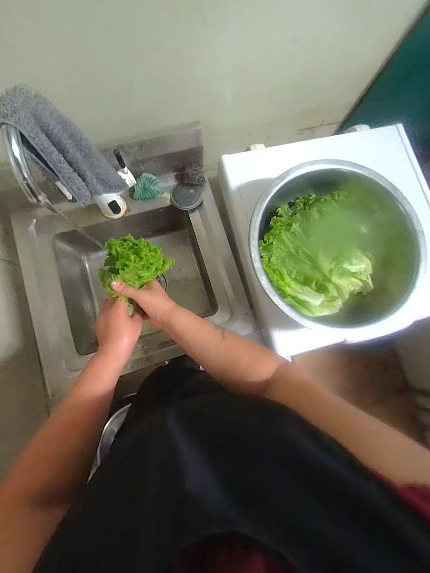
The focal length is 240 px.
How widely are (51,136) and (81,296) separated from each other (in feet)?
1.548

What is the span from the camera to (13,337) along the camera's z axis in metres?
0.705

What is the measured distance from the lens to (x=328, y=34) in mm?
600

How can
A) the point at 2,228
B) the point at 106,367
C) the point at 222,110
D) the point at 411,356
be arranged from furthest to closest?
the point at 411,356
the point at 2,228
the point at 222,110
the point at 106,367

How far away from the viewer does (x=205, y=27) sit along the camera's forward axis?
0.534 m

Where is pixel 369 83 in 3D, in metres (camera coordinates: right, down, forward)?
(0.462, -0.608, 0.709)

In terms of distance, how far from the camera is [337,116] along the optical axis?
81.5 centimetres

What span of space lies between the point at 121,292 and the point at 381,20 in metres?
0.880

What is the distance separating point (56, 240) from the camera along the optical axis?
643mm

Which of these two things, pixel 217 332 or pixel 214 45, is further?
pixel 214 45

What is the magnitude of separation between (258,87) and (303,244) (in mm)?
500

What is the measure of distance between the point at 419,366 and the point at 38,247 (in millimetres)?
1696

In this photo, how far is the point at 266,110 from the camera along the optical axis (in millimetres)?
748

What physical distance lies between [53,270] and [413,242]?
0.845 m

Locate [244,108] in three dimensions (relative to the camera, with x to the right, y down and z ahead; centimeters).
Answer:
(8.9, -53.3, 70.9)

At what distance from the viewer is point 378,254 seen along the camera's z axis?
551 millimetres

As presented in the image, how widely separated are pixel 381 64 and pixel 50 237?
1025mm

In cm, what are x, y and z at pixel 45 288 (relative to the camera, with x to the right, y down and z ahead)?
(-42.9, 0.5, 60.2)

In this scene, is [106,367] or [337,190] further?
[337,190]

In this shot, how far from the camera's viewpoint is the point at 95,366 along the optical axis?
370mm

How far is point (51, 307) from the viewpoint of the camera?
590 millimetres

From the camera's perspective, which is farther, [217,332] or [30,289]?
[30,289]

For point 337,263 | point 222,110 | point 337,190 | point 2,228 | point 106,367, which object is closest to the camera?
point 106,367
